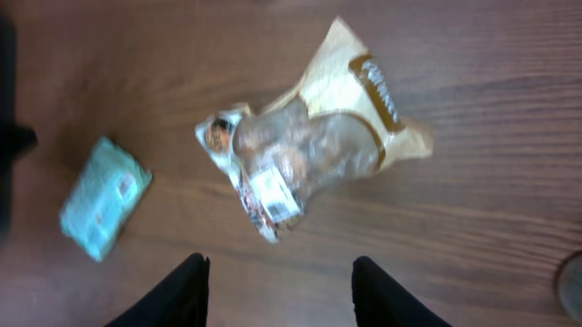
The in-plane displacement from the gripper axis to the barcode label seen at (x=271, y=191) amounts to 1.7 centimetres left and 7.0 centimetres down.
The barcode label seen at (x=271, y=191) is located 18.6 centimetres from the end effector's fingertips.
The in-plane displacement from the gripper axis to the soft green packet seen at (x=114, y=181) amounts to 20.8 centimetres left and 9.3 centimetres down.
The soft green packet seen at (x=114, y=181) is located 32.5 centimetres from the end effector's fingertips.
